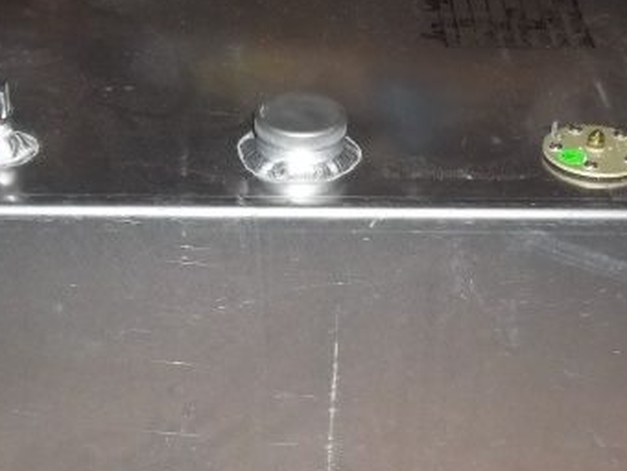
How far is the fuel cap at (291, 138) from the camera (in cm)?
92.1
